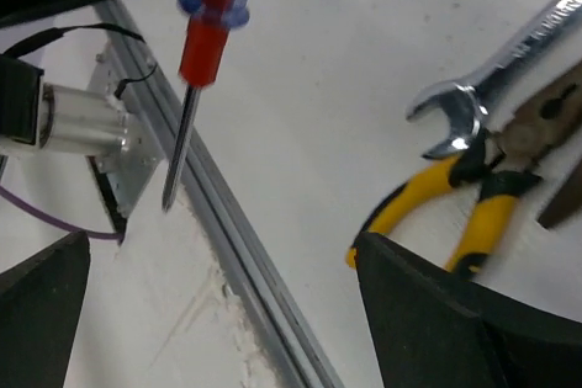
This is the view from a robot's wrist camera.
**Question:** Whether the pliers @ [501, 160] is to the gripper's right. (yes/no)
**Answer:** yes

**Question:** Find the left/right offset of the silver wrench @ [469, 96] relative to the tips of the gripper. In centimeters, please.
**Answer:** right by 11.5 cm

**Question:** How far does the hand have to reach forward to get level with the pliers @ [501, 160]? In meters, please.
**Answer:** 0.057 m

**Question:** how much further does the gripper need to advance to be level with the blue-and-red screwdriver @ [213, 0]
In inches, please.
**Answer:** 2.3 in

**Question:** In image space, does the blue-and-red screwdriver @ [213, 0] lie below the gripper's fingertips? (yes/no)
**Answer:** no

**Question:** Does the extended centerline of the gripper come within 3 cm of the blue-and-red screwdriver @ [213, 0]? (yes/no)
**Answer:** no

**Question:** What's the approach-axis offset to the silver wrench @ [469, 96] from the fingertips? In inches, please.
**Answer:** 3.6 in

